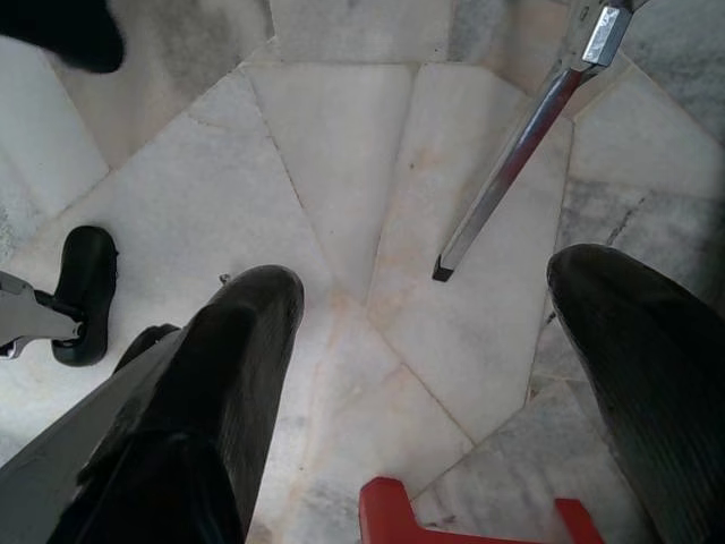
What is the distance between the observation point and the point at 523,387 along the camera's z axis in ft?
2.151

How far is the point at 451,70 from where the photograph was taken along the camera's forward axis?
0.606 meters

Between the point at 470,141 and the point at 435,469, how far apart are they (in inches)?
18.51

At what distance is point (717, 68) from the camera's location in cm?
63.1

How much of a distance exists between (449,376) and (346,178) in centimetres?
31.4

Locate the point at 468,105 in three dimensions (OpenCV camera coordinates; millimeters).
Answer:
(141, -214, 612)

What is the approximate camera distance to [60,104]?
594 millimetres

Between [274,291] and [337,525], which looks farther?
[337,525]

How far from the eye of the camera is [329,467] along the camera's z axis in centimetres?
65.5

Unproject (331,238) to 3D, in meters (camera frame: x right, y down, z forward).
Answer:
(-0.044, -0.037, 0.624)

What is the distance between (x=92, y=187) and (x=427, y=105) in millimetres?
461

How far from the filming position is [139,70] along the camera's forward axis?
1.949 feet

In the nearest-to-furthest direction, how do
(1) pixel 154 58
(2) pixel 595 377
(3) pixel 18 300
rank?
1. (2) pixel 595 377
2. (3) pixel 18 300
3. (1) pixel 154 58

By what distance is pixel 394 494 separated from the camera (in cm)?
63.1

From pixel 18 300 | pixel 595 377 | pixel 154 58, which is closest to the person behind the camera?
pixel 595 377

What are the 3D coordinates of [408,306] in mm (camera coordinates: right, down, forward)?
(63, 58, 638)

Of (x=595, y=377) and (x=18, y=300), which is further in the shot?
(x=18, y=300)

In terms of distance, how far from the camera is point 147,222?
2.007 ft

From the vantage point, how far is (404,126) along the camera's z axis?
0.612 meters

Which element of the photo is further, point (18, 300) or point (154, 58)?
point (154, 58)

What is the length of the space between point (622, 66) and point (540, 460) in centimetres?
57.0

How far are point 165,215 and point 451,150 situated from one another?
395 mm

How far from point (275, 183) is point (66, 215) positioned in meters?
0.285
